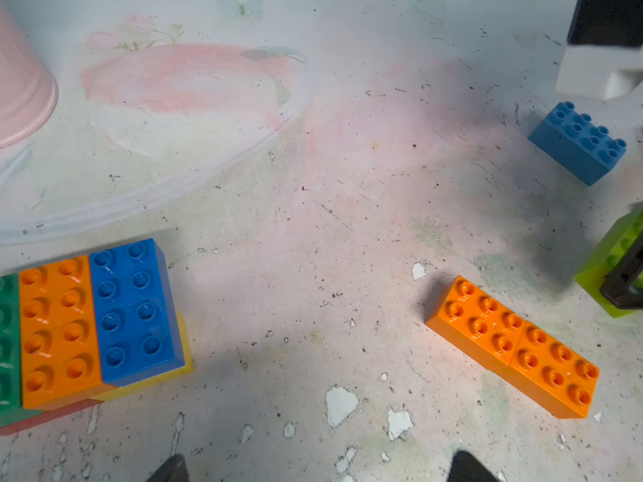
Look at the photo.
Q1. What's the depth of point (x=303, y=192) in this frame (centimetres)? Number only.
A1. 24.0

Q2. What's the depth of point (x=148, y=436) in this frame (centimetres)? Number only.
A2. 16.2

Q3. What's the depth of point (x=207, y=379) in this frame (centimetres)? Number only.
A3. 17.8

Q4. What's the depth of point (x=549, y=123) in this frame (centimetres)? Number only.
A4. 27.2

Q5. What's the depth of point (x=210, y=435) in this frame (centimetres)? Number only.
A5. 16.5

